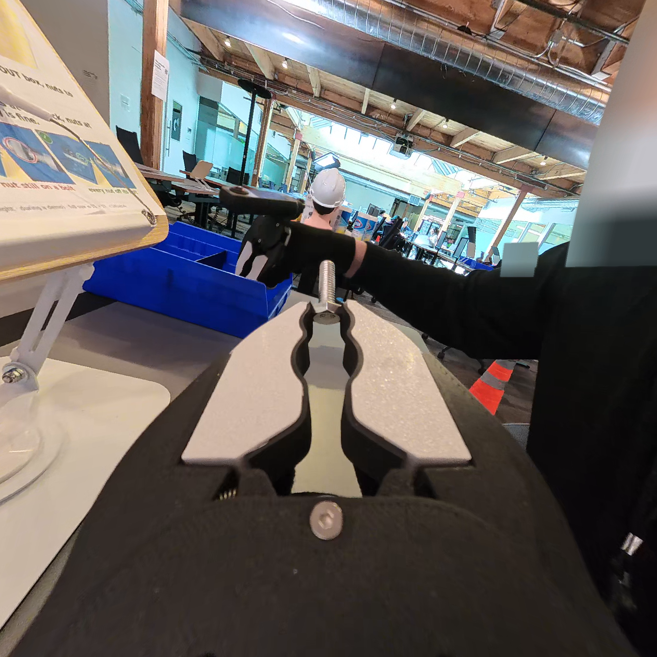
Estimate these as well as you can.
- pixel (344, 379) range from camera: 42.0 centimeters.
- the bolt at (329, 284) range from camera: 12.8 centimeters.
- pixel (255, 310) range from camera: 40.2 centimeters.
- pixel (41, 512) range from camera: 17.5 centimeters.
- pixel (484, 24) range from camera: 290.0 centimeters.
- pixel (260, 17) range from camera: 324.5 centimeters.
